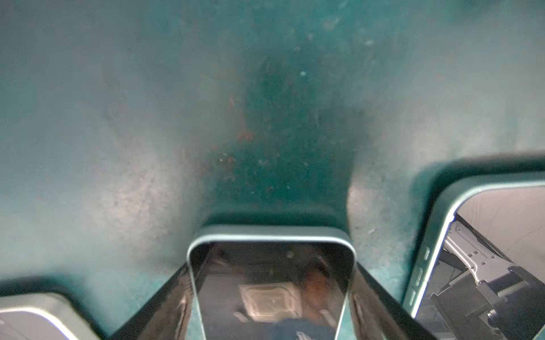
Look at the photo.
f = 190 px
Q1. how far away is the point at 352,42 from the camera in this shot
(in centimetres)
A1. 6.1 cm

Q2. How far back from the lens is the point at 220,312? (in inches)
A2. 3.7 in

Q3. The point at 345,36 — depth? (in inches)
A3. 2.4 in

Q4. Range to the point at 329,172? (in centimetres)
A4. 7.7 cm

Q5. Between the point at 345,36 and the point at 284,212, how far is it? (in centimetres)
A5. 6.5 cm

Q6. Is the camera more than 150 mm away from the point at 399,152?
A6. nope

